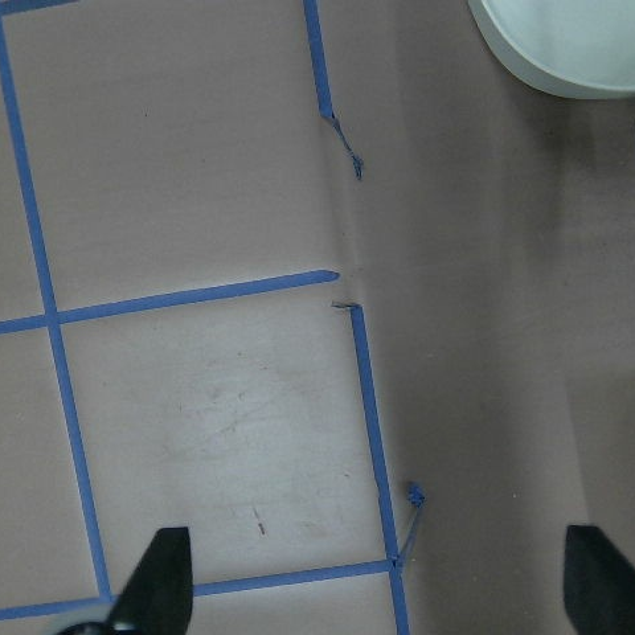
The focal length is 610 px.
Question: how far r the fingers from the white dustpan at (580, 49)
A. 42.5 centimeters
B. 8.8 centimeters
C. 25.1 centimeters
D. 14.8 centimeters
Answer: A. 42.5 centimeters

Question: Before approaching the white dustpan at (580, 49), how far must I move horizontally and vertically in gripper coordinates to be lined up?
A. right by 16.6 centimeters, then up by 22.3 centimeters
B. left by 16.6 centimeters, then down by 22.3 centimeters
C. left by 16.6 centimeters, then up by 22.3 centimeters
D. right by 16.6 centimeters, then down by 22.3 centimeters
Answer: A. right by 16.6 centimeters, then up by 22.3 centimeters

